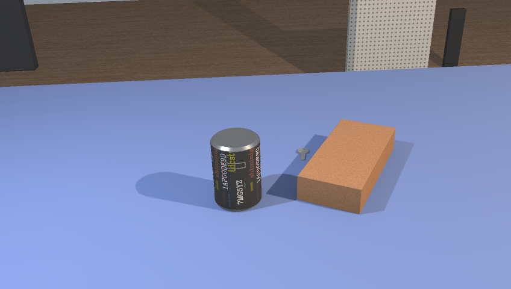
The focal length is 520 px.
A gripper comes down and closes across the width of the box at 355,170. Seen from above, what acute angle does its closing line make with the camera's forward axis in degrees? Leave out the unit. 64
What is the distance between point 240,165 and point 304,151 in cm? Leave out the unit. 22.7
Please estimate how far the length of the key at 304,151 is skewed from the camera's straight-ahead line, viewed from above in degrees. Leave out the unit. 8
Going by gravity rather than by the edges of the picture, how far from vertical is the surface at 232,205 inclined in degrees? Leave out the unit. 0
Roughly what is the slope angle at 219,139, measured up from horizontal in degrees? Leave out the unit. 0
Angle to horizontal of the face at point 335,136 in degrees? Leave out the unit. 0
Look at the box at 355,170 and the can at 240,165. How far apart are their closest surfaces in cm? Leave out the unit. 5.6
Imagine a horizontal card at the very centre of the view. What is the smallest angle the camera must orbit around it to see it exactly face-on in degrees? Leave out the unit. 62
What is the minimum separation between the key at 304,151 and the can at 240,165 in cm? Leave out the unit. 12.4
